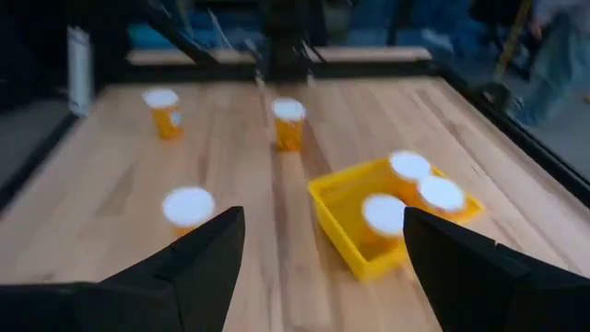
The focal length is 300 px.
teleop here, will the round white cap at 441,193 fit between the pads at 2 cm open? No
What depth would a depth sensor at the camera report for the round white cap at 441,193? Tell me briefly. 29.9 cm or so.
